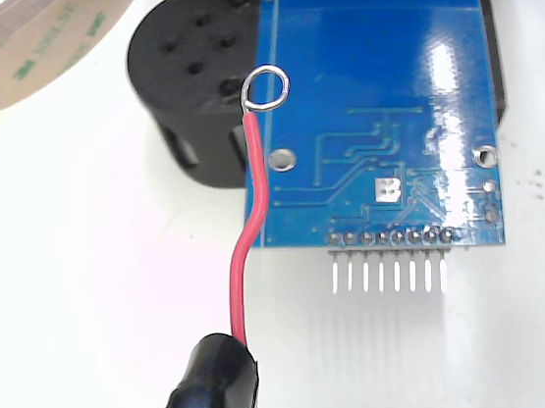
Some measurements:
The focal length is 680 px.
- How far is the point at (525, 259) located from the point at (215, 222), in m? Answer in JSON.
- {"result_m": 0.141}
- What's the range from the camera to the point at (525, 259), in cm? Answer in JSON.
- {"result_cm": 28.3}
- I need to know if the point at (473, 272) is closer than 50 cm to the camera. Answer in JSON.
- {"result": true}
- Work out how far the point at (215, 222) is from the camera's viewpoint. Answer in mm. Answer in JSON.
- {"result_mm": 307}
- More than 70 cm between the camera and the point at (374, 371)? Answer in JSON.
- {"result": false}
